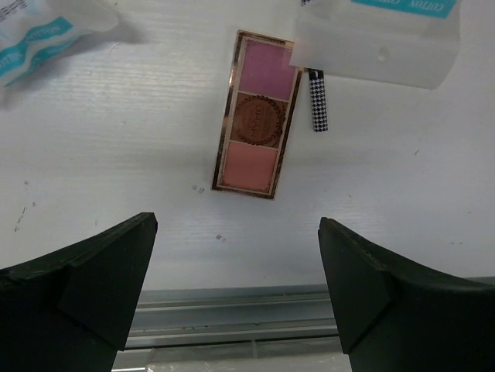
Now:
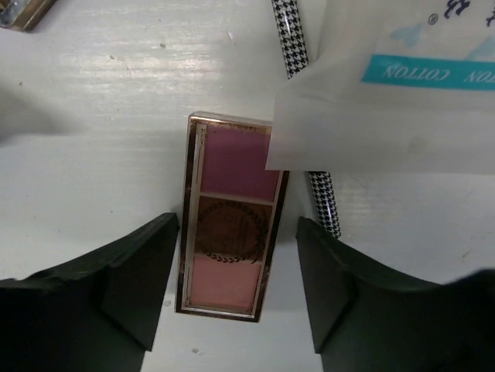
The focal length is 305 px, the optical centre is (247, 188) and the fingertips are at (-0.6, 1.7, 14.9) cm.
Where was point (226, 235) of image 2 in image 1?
[256, 122]
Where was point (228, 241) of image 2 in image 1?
[256, 127]
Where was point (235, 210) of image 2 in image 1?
[263, 102]
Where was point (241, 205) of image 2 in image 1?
[267, 99]
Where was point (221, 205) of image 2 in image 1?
[254, 98]
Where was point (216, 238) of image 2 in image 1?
[248, 124]
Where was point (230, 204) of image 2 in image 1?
[259, 97]
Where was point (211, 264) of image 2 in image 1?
[242, 146]
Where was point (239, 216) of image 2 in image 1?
[266, 107]
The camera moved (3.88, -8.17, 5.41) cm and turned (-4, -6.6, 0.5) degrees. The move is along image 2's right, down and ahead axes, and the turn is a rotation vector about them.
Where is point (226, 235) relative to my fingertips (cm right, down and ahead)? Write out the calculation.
In image 1: (256, 122)
Lens distortion: small
Corrected for the turn = (256, 122) rotated by (4, 6.6, -0.5) degrees = (291, 98)
Disparity in y = 98 − 235 = -137 px
Pixels from centre = 98 − 188 = -90 px
Depth = (focal length × move down − pixels from centre × move ahead) ÷ disparity = (305 × (-8.17) − (-90) × 5.41) ÷ (-137) = (-2491.85 − (-486.9)) ÷ (-137) = -2004.95 ÷ (-137) = 14.6 cm
Right of the camera = (x − centre x) × depth ÷ focal length = (226 − 247) × 14.6 ÷ 305 = -1.0 cm
Down from the camera = (y − centre y) × depth ÷ focal length = (235 − 188) × 14.6 ÷ 305 = 2.2 cm
Offset = (right, down, depth) − fingertips = (-1.0, 2.2, 14.6) − (-0.6, 1.7, 14.9) = (-0.4, 0.5, -0.3) cm
If I closed now, would that point be between the fingertips? yes
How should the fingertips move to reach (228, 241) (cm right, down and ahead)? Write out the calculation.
In image 1: (256, 127)
Lens distortion: small
Corrected for the turn = (256, 127) rotated by (4, 6.6, -0.5) degrees = (291, 104)
Disparity in y = 104 − 241 = -137 px
Pixels from centre = 104 − 188 = -84 px
Depth = (focal length × move down − pixels from centre × move ahead) ÷ disparity = (305 × (-8.17) − (-84) × 5.41) ÷ (-137) = (-2491.85 − (-454.44)) ÷ (-137) = -2037.41 ÷ (-137) = 14.9 cm
Right of the camera = (x − centre x) × depth ÷ focal length = (228 − 247) × 14.9 ÷ 305 = -0.9 cm
Down from the camera = (y − centre y) × depth ÷ focal length = (241 − 188) × 14.9 ÷ 305 = 2.6 cm
Offset = (right, down, depth) − fingertips = (-0.9, 2.6, 14.9) − (-0.6, 1.7, 14.9) = (-0.3, 0.9, 0.0) cm
If I closed now, would that point be between the fingertips? yes
